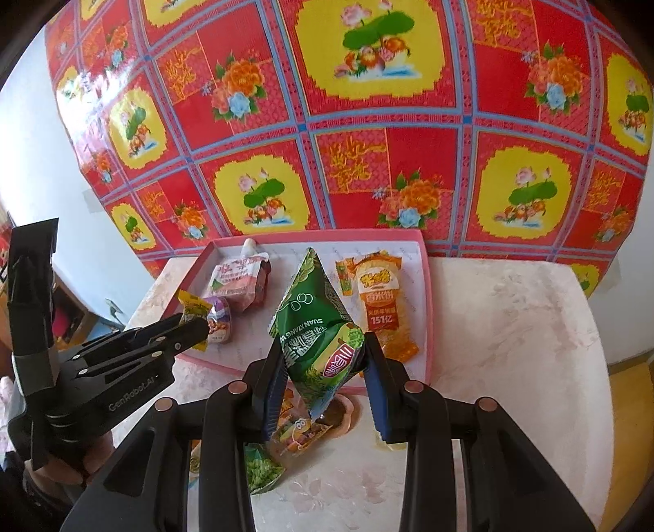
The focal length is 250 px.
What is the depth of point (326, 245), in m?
0.297
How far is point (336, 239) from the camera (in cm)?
28.9
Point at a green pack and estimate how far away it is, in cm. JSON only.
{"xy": [319, 335], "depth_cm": 10.3}
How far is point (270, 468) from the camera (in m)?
0.124
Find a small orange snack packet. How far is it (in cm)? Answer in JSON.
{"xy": [373, 276], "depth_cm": 21.1}
